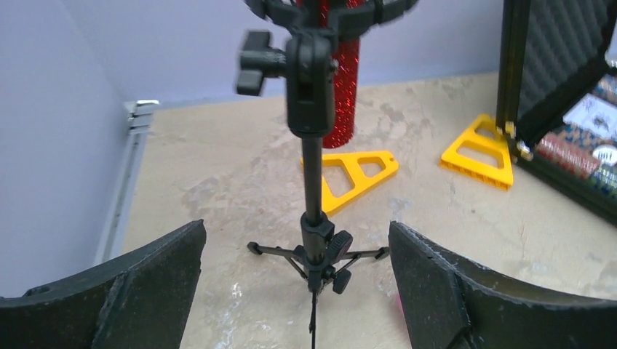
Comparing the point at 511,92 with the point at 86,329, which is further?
the point at 511,92

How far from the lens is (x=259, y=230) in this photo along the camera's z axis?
0.390 m

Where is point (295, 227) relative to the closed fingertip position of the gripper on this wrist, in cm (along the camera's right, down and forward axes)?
(-1.4, 3.9, 24.3)

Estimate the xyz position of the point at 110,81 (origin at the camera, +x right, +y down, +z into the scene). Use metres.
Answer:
(-0.338, -0.160, 0.515)

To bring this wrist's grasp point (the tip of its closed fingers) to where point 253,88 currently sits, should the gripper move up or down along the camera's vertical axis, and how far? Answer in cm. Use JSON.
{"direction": "up", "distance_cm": 5.6}

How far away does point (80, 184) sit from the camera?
40.6cm

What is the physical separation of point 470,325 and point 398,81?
557 mm

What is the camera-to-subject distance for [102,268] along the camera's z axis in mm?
90

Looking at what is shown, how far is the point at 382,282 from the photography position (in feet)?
1.141

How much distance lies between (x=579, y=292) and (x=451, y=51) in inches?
16.60

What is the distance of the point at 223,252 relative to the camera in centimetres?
37.4

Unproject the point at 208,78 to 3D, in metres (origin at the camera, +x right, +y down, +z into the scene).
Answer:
(-0.183, -0.172, 0.543)

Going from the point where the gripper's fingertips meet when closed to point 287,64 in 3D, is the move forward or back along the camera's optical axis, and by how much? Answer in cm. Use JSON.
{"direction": "back", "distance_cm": 3.8}

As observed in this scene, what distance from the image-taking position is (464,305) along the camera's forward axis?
3.02 inches

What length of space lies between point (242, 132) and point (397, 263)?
1.330 ft

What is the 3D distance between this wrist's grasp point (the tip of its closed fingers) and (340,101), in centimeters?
10.3

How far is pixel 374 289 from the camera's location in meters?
0.343

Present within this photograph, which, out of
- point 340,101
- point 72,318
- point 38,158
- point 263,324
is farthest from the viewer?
point 38,158

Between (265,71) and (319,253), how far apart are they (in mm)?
153

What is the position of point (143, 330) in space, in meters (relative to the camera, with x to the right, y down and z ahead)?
(-0.051, 0.046, 0.093)

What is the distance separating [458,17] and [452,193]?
31.1cm

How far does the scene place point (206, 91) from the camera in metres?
0.562

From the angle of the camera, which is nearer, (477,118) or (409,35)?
(477,118)

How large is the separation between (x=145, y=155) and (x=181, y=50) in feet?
0.583

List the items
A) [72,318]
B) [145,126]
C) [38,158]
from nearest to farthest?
[72,318], [38,158], [145,126]

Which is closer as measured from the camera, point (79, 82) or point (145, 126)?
point (79, 82)

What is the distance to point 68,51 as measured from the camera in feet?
1.383
